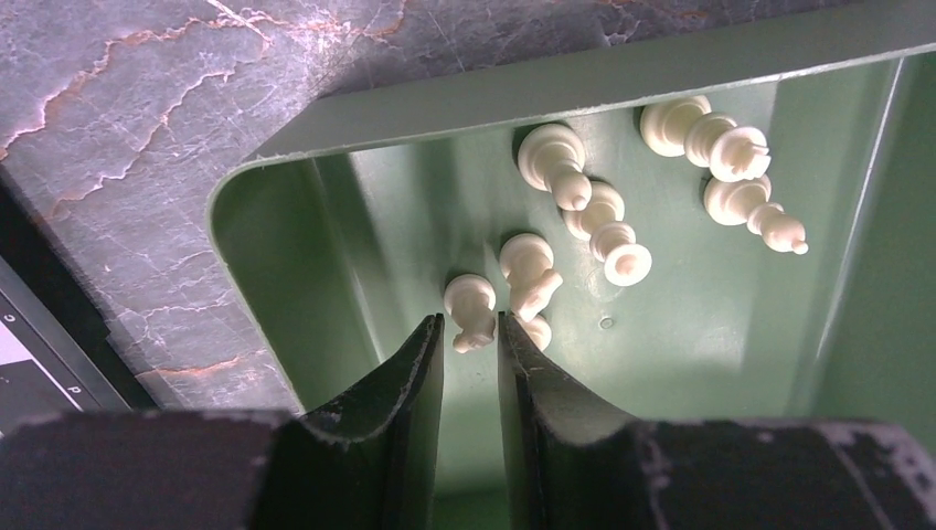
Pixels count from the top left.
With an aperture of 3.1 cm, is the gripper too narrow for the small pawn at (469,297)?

no

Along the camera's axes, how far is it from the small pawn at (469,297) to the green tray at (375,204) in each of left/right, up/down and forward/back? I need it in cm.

2.9 cm left, 3.0 cm up, 1.0 cm back

